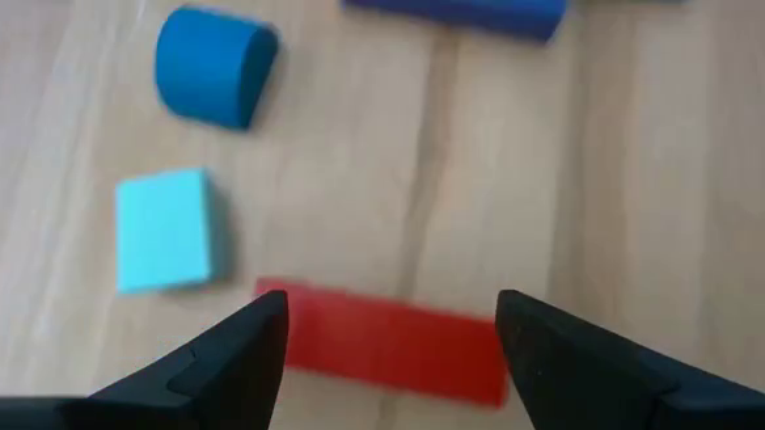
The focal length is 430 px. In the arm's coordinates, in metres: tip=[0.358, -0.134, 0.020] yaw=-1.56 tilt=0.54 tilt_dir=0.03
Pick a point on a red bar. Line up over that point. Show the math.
Red bar: pixel (393, 345)
Spot straight below the gripper: (384, 315)
Gap right in the picture ≈ 0.002 m
Gap up in the picture ≈ -0.008 m
Picture right, in the arm's axes = (cos(yaw), sin(yaw)) = (cos(-1.56), sin(-1.56)) = (0.011, -1.000)
Picture up, in the arm's axes = (-sin(yaw), cos(yaw)) = (1.000, 0.011)
Move = gap right × picture right + gap up × picture up = 0.002 × (0.011, -1.000) + (-0.008) × (1.000, 0.011) = (-0.008, -0.002) m
Target = tip + move = (0.358, -0.134) + (-0.008, -0.002) = (0.350, -0.136) m
Distance to move = √((-0.008)² + (-0.002)²) = 0.008 m
Already lined up (within 0.02 m)? 0.008 < 0.02, so yes
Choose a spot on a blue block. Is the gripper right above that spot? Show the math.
Blue block: pixel (216, 47)
Spot straight below the gripper: (384, 315)
Gap right in the picture ≈ -0.051 m
Gap up in the picture ≈ 0.083 m
Picture right, in the arm's axes = (cos(yaw), sin(yaw)) = (cos(-1.56), sin(-1.56)) = (0.011, -1.000)
Picture up, in the arm's axes = (-sin(yaw), cos(yaw)) = (1.000, 0.011)
Move = gap right × picture right + gap up × picture up = -0.051 × (0.011, -1.000) + 0.083 × (1.000, 0.011) = (0.082, 0.052) m
Target = tip + move = (0.358, -0.134) + (0.082, 0.052) = (0.440, -0.082) m
Distance to move = √(0.082² + 0.052²) = 0.097 m
Lined up (within 0.02 m)? 0.097 ≥ 0.02, so no
